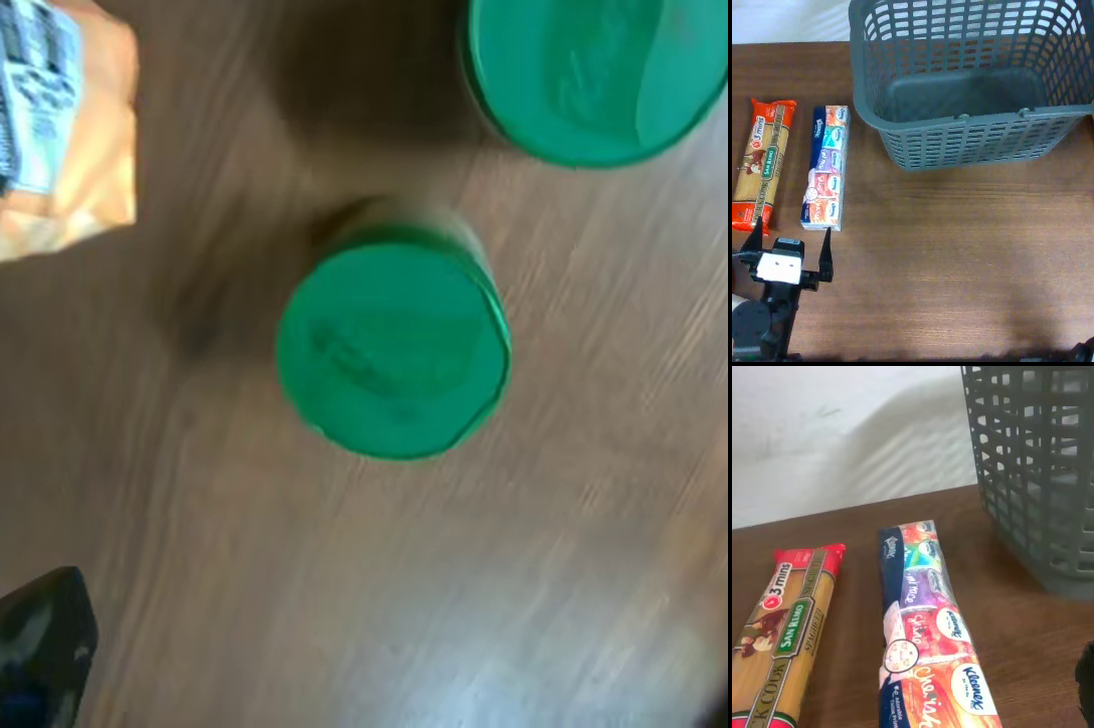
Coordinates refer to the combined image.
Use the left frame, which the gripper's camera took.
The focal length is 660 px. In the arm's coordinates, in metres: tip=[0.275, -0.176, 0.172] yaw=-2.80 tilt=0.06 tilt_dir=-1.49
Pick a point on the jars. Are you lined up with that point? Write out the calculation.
Jars: pixel (392, 348)
Going straight down, the gripper lands at: (438, 361)
Gap right in the image ≈ -0.012 m
Gap up in the image ≈ 0.004 m
Image right, in the arm's axes = (cos(yaw), sin(yaw)) = (cos(-2.80), sin(-2.80)) = (-0.942, -0.335)
Image up, in the arm's axes = (-sin(yaw), cos(yaw)) = (0.335, -0.942)
Move = gap right · image right + gap up · image up = -0.012 · (-0.942, -0.335) + 0.004 · (0.335, -0.942) = (0.013, 0.000) m
Target = tip + move = (0.275, -0.176) + (0.013, 0.000) = (0.288, -0.176) m
Length of the move = √(0.013² + 0.000²) = 0.013 m
Lined up (within 0.02 m)? 0.013 < 0.02, so yes
